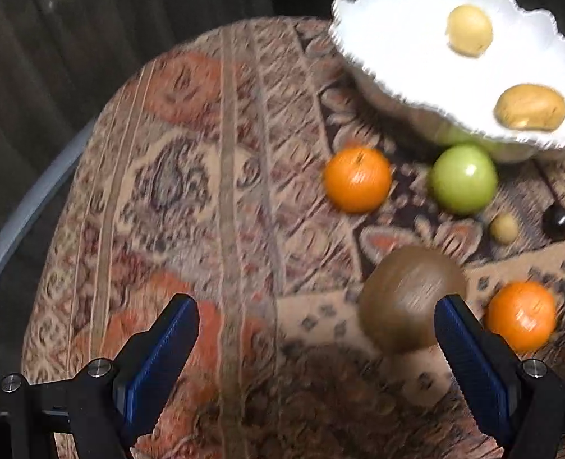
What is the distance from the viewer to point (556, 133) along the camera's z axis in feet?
0.757

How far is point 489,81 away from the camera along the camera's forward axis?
28.9cm

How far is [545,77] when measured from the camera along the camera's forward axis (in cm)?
26.6

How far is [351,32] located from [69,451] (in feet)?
1.368

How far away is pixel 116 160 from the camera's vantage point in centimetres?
30.1

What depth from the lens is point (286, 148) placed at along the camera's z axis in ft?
0.924

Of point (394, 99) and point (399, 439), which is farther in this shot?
point (394, 99)

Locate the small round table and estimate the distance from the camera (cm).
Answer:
[180,217], 25.8 cm

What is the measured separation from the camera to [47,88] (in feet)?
1.097

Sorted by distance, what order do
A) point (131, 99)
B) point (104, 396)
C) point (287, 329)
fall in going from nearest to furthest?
point (104, 396)
point (287, 329)
point (131, 99)

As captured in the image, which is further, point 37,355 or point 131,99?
point 131,99

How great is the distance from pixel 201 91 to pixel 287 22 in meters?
0.164

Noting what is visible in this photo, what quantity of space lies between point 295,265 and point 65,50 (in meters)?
0.391

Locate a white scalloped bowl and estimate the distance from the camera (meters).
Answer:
(377,49), 0.299 meters

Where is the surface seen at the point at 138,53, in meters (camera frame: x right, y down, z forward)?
(-0.222, -0.257, 0.436)

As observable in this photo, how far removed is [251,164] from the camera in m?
0.277

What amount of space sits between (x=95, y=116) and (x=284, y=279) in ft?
1.277

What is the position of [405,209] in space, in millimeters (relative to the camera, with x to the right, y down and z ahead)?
(89, -14, 239)

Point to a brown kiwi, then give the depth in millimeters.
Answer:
[407,299], 165 millimeters

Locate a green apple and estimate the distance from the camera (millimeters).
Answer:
[463,179], 204 millimeters

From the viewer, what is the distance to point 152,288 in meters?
0.230
